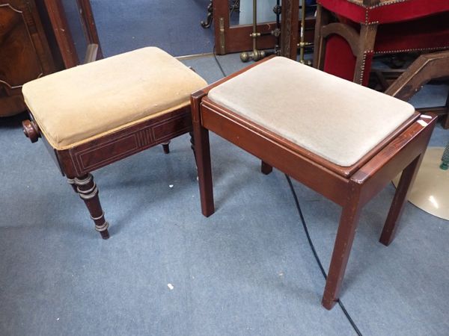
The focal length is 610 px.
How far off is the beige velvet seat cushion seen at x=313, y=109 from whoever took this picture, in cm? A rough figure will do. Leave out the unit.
136

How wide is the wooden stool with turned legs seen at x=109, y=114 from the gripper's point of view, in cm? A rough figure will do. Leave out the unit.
44

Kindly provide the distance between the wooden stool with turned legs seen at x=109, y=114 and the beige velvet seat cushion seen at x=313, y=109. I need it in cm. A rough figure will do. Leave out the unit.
49

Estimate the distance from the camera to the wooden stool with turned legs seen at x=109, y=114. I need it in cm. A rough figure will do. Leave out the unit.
148

